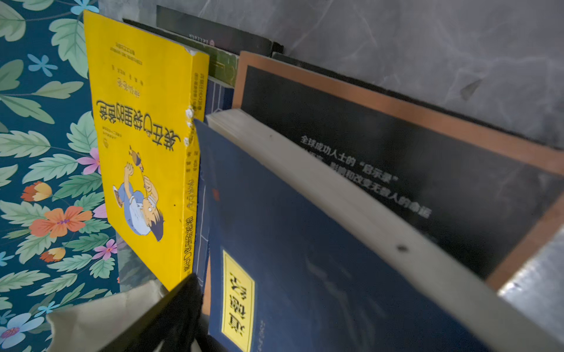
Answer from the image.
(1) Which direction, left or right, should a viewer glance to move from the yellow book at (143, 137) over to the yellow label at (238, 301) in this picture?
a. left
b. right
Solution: b
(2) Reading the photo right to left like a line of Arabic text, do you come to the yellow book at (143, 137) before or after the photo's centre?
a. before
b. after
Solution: b
